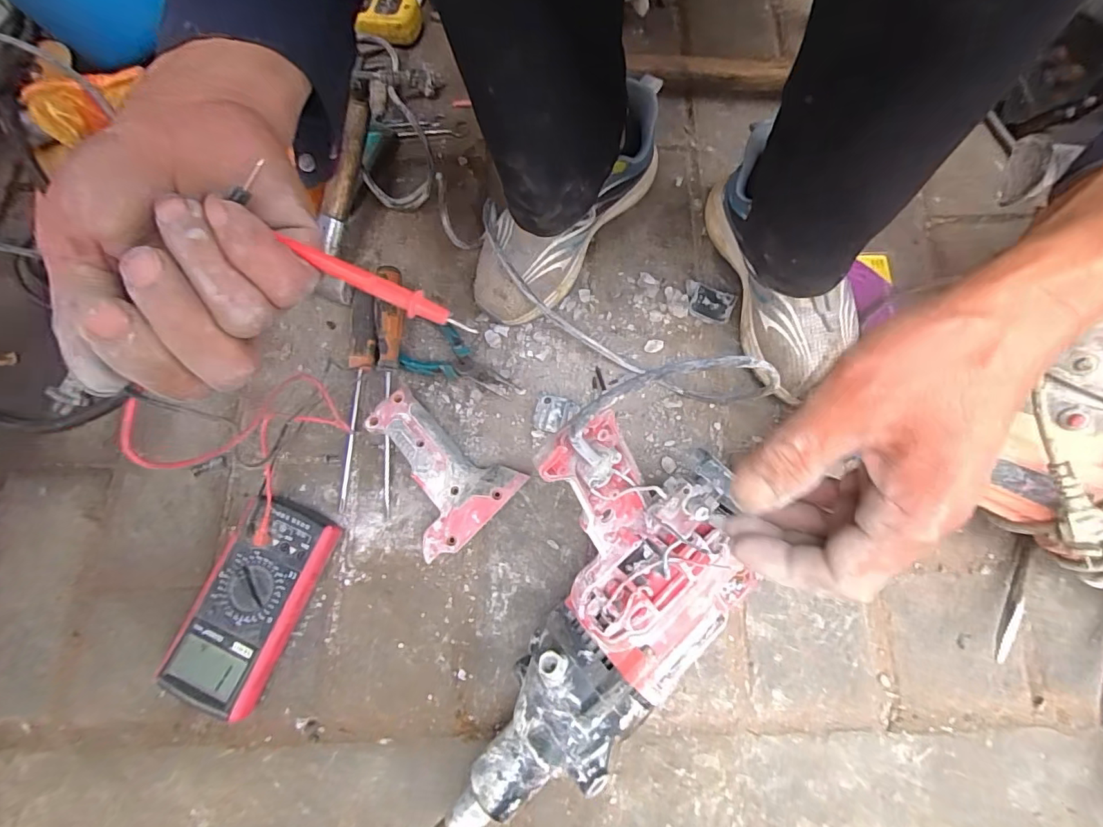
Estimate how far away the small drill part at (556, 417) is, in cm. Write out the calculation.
Edges: (533, 409), (579, 409)
True size ≈ 4.7 cm
Size in the image = 579 - 533 = 46 px
Focal length ≈ 490 px
Distance = focal length · true size / size in the image = 490 · 4.7 / 46 = 50.1 cm
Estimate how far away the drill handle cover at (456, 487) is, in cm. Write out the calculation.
Edges: (370, 413), (485, 525)
True size ≈ 15.7 cm
Size in the image = √((485 - 370)² + (525 - 413)²) = 161 px
Distance = focal length · true size / size in the image = 490 · 15.7 / 161 = 47.8 cm
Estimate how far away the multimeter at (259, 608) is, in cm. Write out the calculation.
Edges: (299, 503), (198, 708)
True size ≈ 21.1 cm
Size in the image = √((299 - 198)² + (708 - 503)²) = 229 px
Distance = focal length · true size / size in the image = 490 · 21.1 / 229 = 45.1 cm
